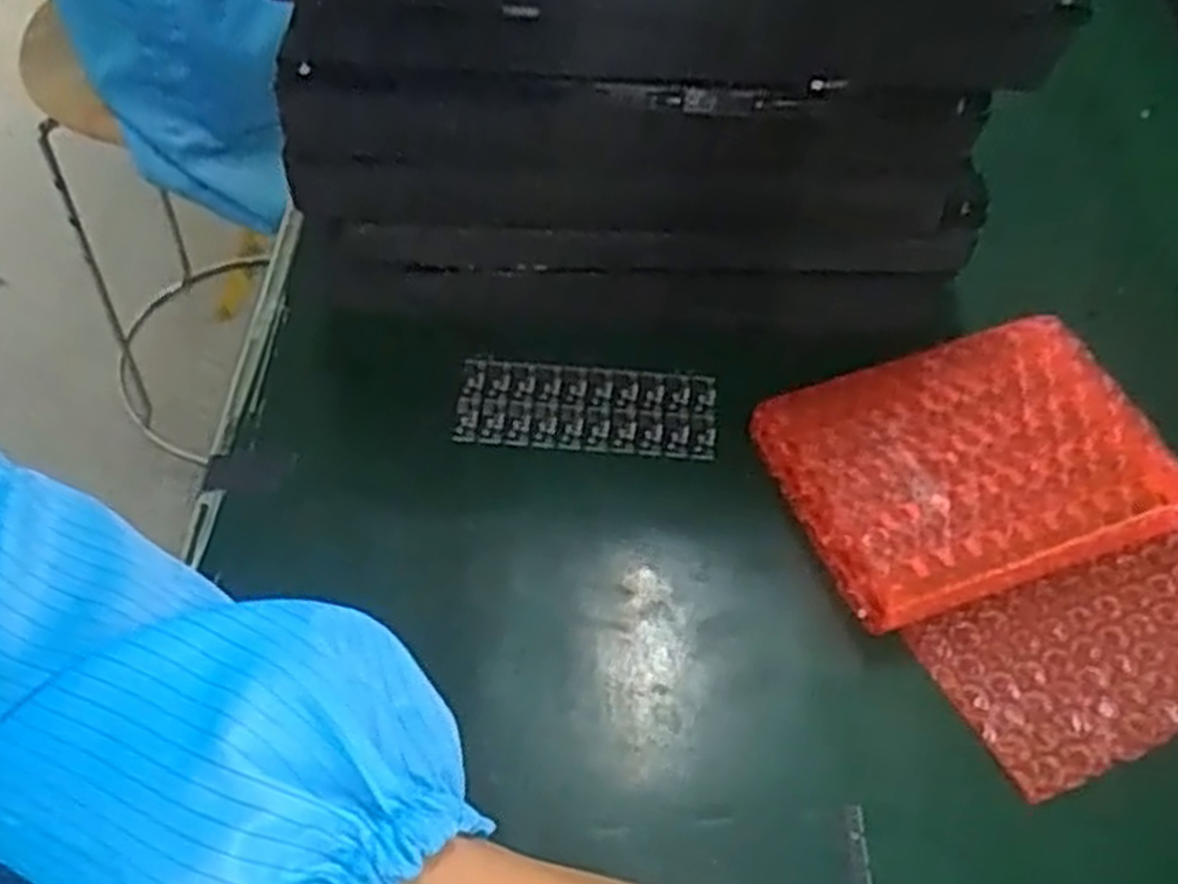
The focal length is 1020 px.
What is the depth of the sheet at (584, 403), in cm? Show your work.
Edges: (454, 401), (718, 423)
True size ~ 10.2 cm
Size in pixels = sqrt((718 - 454)**2 + (423 - 401)**2) = 265 px
Depth = focal length * true size / size in pixels = 1020 * 10.2 / 265 = 39.3 cm
